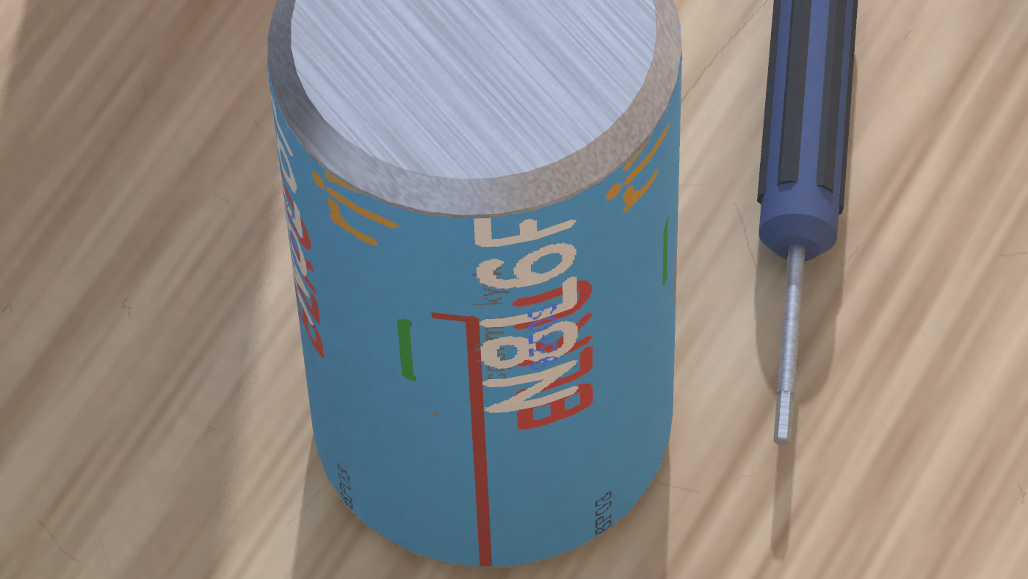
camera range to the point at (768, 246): 74.1 cm.
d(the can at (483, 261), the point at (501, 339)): 2.3 cm.
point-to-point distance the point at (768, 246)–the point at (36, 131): 14.4 cm.
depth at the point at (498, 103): 61.8 cm.
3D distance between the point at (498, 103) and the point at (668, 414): 11.0 cm.
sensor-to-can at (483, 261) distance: 62.3 cm.
